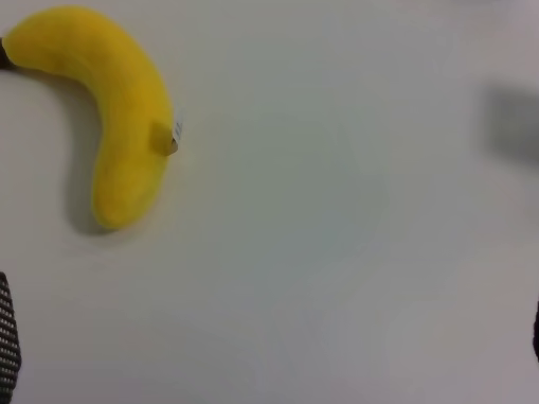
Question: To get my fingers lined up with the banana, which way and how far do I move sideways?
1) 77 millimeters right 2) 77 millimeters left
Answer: 2

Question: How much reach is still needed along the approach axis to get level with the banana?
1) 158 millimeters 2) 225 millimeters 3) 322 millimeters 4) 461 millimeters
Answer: 2

